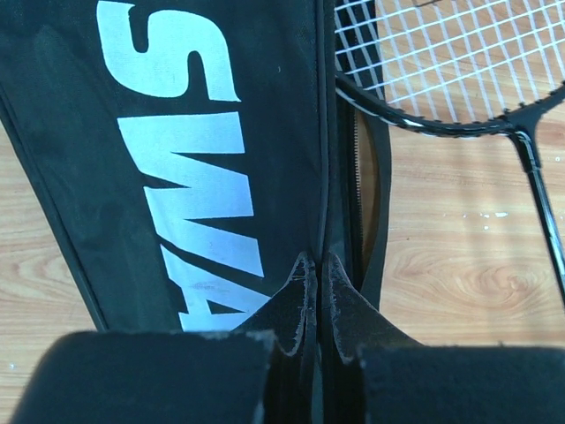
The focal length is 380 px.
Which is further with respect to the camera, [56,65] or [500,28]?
[500,28]

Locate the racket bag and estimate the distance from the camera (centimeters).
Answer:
(162, 132), 19.0 centimeters

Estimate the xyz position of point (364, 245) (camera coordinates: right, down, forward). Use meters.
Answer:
(0.048, 0.019, 0.217)

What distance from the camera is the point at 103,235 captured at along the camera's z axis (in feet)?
0.640

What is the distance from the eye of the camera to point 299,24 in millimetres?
186

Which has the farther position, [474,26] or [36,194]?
[474,26]

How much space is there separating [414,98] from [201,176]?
0.125 metres

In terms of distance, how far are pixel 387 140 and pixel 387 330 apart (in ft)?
0.500

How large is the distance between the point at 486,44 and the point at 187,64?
0.556ft

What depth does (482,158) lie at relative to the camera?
0.223 meters

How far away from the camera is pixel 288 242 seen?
20.2cm

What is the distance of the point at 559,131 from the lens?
0.228 m

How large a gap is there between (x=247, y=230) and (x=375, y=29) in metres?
0.128

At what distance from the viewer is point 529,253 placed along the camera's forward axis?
0.237 metres

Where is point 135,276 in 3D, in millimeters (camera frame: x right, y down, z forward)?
(-73, 32, 200)

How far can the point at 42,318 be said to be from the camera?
19.9 cm

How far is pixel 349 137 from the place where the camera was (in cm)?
20.5
